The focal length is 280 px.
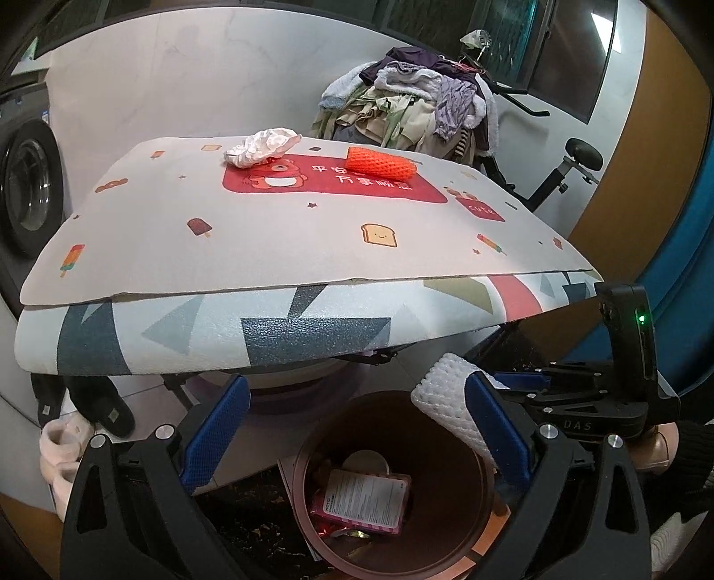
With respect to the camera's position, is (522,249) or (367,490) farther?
(522,249)

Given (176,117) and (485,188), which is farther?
(176,117)

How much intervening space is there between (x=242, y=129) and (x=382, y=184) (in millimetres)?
957

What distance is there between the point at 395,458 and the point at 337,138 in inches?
45.38

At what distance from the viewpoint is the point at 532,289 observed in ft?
1.065

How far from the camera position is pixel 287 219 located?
29.5cm

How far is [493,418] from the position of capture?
0.276 ft

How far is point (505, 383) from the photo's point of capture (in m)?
0.221

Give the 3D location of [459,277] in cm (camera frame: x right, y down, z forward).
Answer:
(11.8, -2.1, 29.4)

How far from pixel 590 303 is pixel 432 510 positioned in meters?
0.883

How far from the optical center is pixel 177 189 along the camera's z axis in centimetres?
30.2

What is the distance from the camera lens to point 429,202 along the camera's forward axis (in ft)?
1.412

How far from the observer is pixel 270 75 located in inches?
34.01

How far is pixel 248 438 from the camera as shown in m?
0.544

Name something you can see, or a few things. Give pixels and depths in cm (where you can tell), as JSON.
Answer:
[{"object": "sleeve", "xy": [451, 411], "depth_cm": 21.1}, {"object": "exercise bike", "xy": [562, 174], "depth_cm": 89.7}, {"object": "orange foam net", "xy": [379, 163]}, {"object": "table", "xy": [268, 232], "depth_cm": 27.1}, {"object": "bin", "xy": [393, 562]}, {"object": "crumpled white tissue", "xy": [261, 145], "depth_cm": 37.0}]

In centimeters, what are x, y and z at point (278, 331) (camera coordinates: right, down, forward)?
(-5.7, 2.6, 19.8)

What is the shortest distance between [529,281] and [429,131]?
0.759 metres

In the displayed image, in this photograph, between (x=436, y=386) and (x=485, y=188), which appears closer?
(x=436, y=386)
